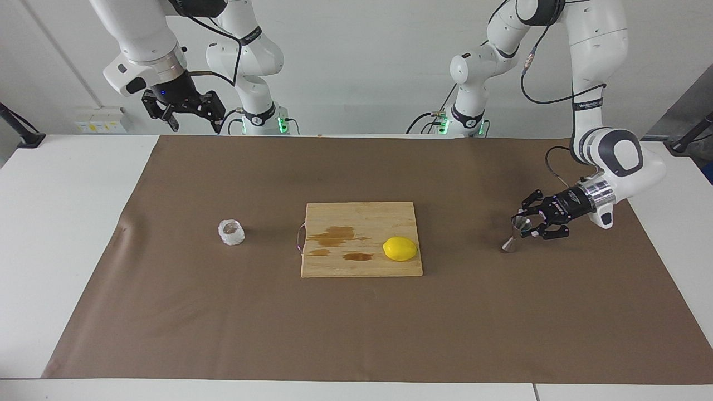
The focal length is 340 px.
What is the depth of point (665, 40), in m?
1.62
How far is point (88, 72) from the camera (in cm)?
170.6
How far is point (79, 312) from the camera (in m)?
0.86
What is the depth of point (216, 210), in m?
1.05
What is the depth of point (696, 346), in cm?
84.4
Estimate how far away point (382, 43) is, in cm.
161.6
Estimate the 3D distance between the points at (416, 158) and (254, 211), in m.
0.57
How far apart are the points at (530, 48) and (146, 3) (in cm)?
168.8
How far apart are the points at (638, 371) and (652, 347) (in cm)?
7.9
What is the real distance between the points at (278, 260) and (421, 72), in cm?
127.0
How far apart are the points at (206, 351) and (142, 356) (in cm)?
14.6
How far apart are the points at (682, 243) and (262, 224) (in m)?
1.25
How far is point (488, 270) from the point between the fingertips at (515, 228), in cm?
14.0
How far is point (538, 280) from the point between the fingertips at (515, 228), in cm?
16.7
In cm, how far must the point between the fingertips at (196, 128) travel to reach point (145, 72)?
20.7
